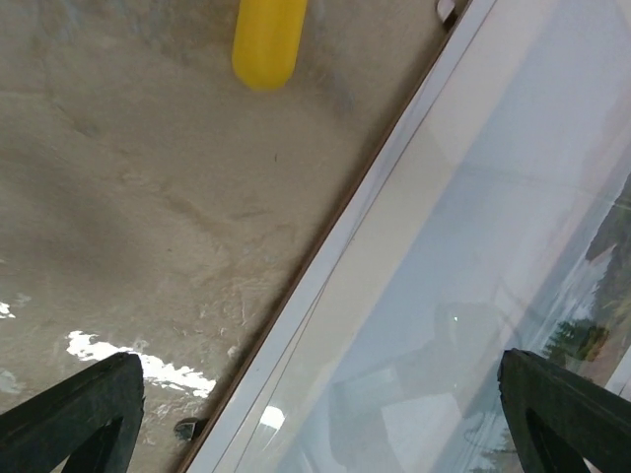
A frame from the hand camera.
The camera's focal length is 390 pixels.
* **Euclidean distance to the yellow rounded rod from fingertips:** 9.0 centimeters
